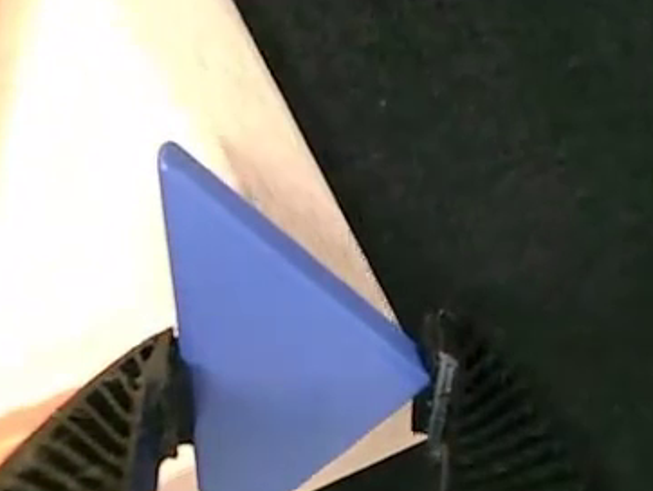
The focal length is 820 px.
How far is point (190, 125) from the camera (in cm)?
12.7
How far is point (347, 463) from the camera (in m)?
0.15
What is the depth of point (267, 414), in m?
0.12
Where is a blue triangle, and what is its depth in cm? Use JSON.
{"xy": [298, 367], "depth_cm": 11.7}
